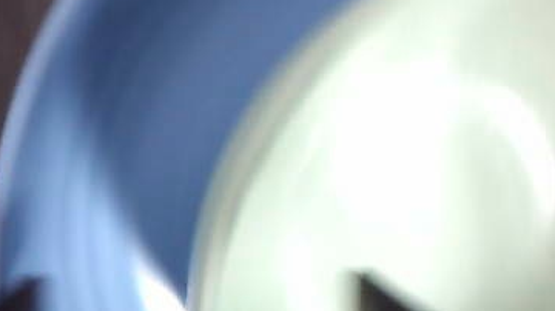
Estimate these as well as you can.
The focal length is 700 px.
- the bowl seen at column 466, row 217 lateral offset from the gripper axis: right 67 millimetres
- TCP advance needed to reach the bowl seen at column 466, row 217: 55 millimetres
